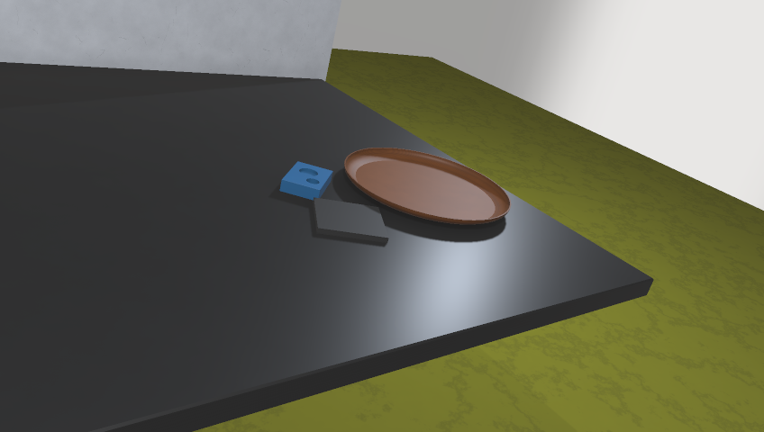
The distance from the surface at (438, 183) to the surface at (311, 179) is 23.4 cm.
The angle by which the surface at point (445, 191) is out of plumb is 90°.
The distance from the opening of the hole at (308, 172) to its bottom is 0.5 cm.
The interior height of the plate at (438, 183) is 1.5 cm.
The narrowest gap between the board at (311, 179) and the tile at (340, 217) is 0.5 cm.
